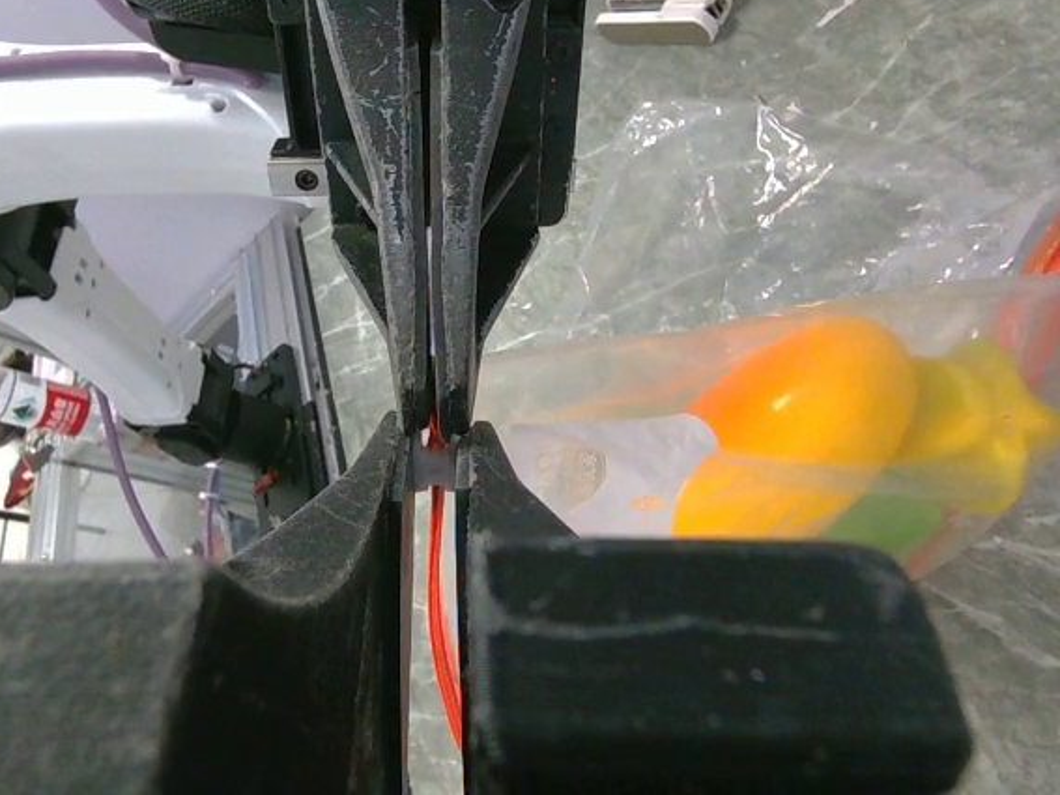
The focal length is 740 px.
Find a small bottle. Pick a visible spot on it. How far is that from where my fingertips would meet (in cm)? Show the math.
Where the fingertips would meet: at (460, 424), depth ≈ 14.9 cm
Small bottle: at (2, 393), depth ≈ 88.5 cm
Forward = object depth − fingertip depth = 88.5 − 14.9 = 73.6 cm
Right of the fingertips ≈ -57.2 cm
Down from the fingertips ≈ 4.8 cm
Total distance = √(forward² + right² + down²) = √(73.6² + (-57.2)² + 4.8²) = 93.3 cm
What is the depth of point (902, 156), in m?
0.41
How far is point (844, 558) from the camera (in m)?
0.04
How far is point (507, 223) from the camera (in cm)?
18.0
